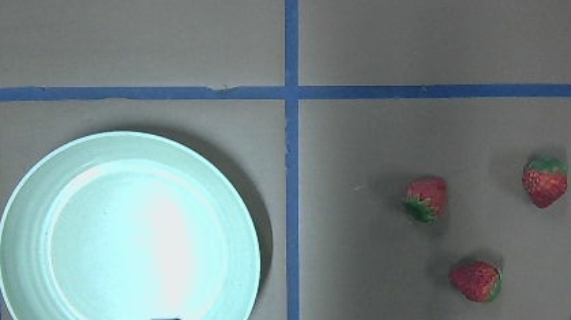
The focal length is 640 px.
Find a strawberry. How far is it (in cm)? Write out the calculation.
Location: (545, 174)
Opposite edges: (544, 158), (544, 207)
Apparent span = 207 - 158 = 49 px
True span ≈ 3.6 cm
Depth = focal length * true span / apparent span = 640 * 3.6 / 49 = 47.0 cm
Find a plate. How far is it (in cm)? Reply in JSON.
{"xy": [124, 230], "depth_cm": 49.1}
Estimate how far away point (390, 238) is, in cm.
49.7
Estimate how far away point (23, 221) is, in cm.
47.8
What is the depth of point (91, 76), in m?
0.476
